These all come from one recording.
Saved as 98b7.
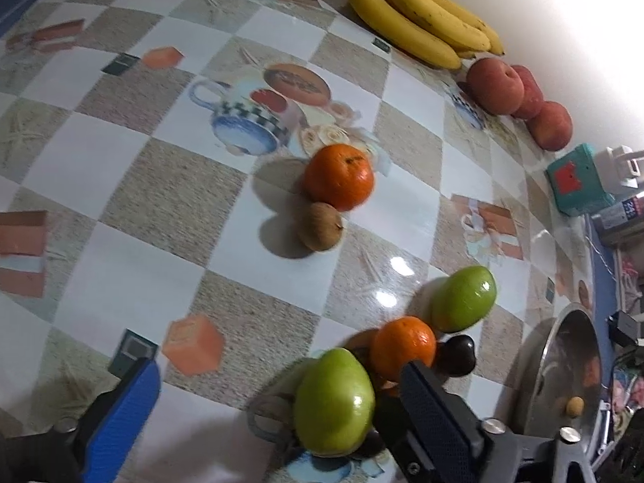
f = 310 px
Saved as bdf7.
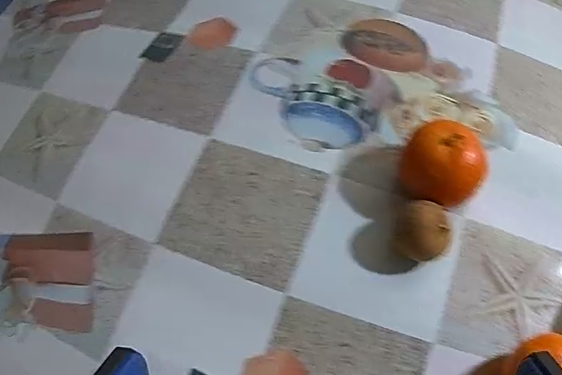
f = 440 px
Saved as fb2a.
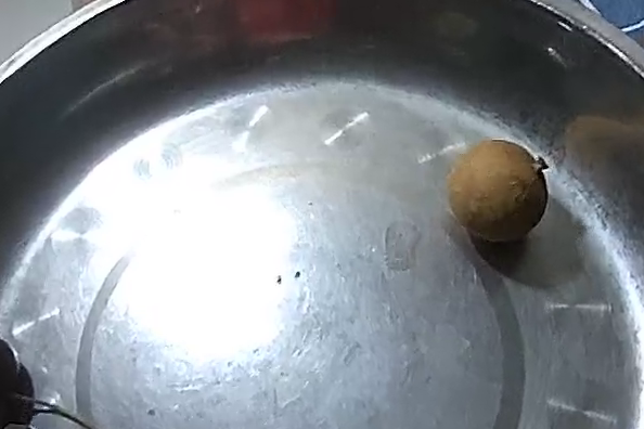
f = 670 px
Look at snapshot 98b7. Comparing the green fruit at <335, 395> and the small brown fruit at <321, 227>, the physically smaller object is the small brown fruit.
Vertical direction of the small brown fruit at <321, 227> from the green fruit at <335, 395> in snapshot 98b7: up
